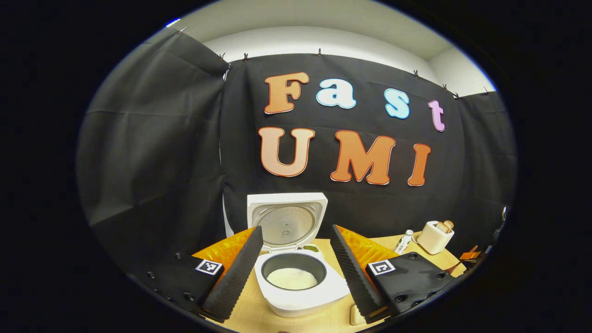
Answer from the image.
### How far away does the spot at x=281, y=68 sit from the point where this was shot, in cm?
About 76.8 cm from the camera.

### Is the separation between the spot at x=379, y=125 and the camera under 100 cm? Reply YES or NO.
YES

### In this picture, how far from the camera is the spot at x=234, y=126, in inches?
Maybe 33.9 in.

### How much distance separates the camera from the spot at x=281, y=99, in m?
Its depth is about 0.795 m.

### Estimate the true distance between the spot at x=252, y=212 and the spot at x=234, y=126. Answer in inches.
It comes to 28.2 in.

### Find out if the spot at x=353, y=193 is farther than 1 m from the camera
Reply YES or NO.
NO

